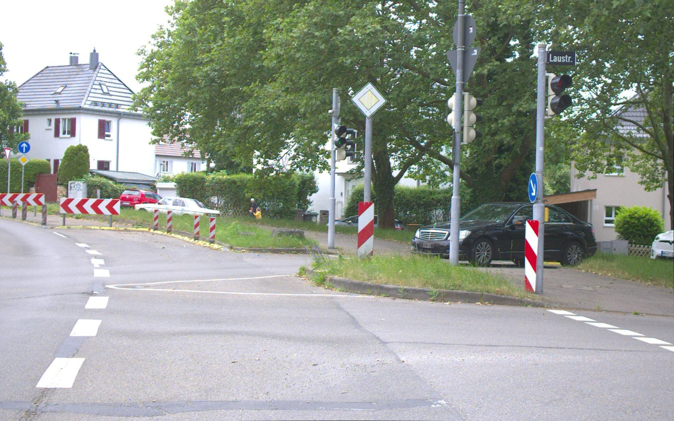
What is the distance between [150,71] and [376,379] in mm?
42564

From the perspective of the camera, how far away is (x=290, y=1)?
38.8m

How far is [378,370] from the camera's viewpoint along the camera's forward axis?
391 inches

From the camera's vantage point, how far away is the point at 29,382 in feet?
30.1

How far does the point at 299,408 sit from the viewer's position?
8.25 metres

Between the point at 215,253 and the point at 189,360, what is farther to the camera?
the point at 215,253

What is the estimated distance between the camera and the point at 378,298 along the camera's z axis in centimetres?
1634

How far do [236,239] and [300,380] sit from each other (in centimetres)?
2022

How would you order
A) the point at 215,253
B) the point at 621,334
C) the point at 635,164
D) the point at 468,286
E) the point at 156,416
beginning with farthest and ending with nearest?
the point at 635,164, the point at 215,253, the point at 468,286, the point at 621,334, the point at 156,416

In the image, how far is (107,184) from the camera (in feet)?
241

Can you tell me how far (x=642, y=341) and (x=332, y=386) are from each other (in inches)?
190

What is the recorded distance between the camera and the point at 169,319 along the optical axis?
44.9 feet

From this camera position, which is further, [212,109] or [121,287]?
[212,109]

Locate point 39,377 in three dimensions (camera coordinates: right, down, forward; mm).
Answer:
(-2292, 1322, 9346)

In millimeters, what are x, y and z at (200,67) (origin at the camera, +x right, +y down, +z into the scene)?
(-4661, -4766, 41726)

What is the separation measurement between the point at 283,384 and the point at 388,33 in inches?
1014

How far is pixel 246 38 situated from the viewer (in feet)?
134

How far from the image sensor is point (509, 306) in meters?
15.8

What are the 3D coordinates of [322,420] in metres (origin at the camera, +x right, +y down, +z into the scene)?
(-0.08, 1.40, 7.92)

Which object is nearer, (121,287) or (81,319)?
(81,319)

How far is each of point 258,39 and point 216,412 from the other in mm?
33016

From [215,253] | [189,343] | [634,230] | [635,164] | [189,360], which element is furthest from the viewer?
[634,230]

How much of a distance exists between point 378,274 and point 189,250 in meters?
11.6
